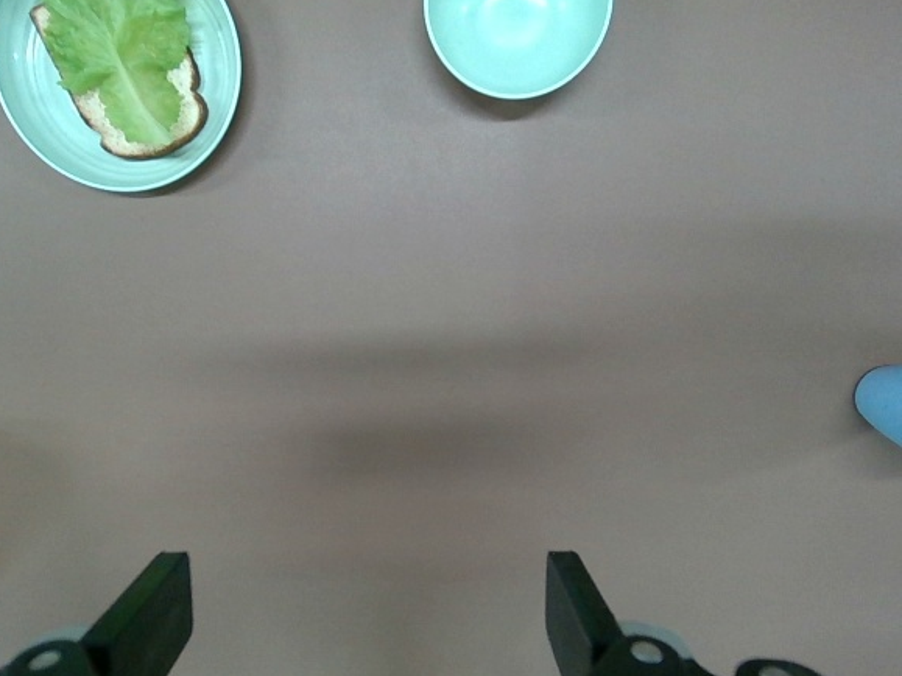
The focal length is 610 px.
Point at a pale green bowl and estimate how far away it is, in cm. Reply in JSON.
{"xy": [516, 22], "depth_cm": 47.2}
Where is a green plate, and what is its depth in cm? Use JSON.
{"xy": [41, 112], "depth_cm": 49.0}
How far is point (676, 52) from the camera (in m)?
0.48
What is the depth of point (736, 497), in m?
0.56
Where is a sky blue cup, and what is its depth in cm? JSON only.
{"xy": [879, 388], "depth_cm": 50.1}
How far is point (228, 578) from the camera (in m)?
0.58
